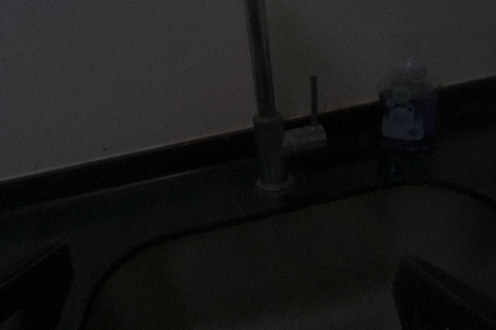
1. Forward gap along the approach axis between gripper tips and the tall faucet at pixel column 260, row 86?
12.7 inches
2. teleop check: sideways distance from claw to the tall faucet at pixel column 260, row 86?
1.1 inches right
